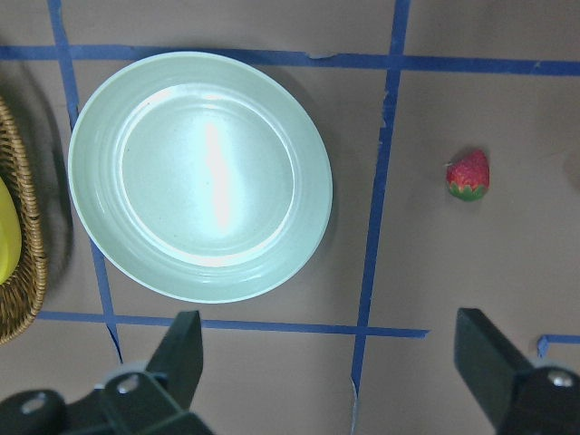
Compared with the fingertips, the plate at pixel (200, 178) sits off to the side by 9.1 centimetres left.
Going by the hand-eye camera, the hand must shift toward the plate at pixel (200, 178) up.
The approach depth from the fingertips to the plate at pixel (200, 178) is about 18.2 centimetres.
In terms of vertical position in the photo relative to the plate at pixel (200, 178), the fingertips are further down.
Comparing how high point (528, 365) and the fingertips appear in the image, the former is lower.
